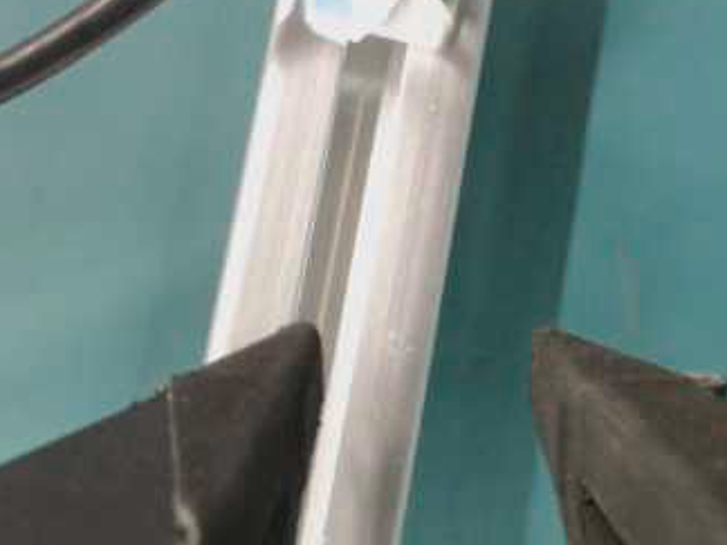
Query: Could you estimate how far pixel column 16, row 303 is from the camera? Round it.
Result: Close to 22 cm.
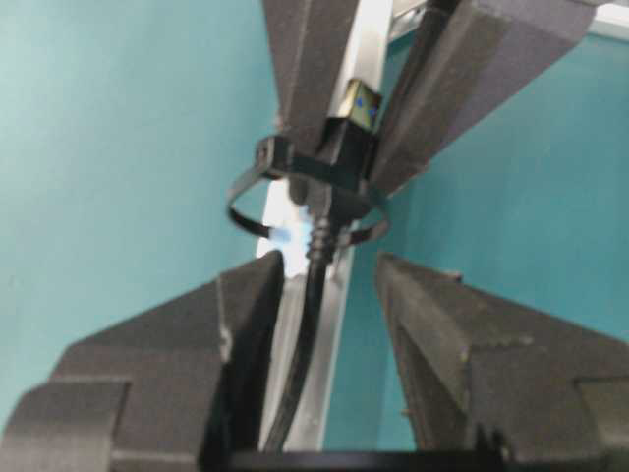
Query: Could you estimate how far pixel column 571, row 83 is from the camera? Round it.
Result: Close to 26 cm.
